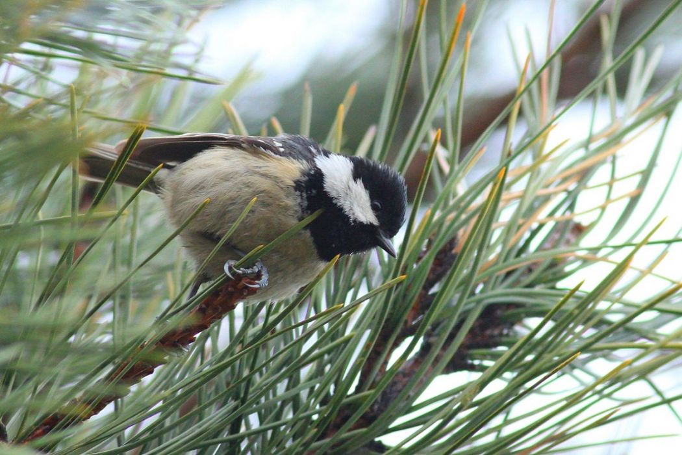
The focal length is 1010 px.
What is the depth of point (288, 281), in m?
0.31
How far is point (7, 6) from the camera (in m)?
0.19
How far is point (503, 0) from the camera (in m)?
0.42
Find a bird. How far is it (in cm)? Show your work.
Location: (275, 209)
Edge pixels: (79, 168), (398, 225)
Span in the image = sqrt((398 - 79)**2 + (225 - 168)**2) = 324 px
True span ~ 10.1 cm
Depth = focal length * true span / span in the image = 1010 * 10.1 / 324 = 31.5 cm
